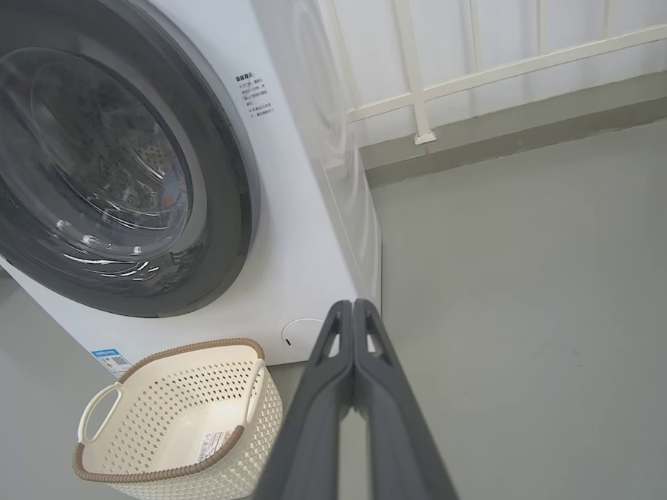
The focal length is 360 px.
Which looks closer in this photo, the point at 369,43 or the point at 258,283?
the point at 258,283

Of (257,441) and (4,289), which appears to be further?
(4,289)

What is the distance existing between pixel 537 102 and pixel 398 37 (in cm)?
49.9

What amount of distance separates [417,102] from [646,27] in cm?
66.3

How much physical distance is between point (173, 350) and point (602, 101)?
1.27 metres

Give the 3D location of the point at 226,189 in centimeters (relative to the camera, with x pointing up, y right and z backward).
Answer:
(7.0, -12.3, -41.7)

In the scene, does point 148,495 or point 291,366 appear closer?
point 148,495

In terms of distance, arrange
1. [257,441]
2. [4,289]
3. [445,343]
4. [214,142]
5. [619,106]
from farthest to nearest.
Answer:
[4,289] → [619,106] → [445,343] → [257,441] → [214,142]

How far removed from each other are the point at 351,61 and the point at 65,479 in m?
1.19

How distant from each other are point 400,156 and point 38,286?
94.2 centimetres

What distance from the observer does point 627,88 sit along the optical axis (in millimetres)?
1021

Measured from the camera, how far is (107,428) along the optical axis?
54.9 centimetres

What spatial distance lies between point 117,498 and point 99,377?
1.148ft

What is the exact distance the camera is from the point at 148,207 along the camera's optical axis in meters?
0.58

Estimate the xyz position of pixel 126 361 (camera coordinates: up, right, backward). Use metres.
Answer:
(-0.219, -0.406, -0.703)

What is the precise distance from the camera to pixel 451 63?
1044 mm

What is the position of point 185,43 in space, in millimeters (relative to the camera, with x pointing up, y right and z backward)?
(206, -147, -356)

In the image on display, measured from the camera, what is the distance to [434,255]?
803 mm

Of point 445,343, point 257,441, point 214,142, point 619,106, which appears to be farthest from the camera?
point 619,106

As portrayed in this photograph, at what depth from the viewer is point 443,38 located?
1.01 metres

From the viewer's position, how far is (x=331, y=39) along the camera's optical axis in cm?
101.1

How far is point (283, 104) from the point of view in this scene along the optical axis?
1.275 ft

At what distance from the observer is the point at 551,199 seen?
0.83 metres
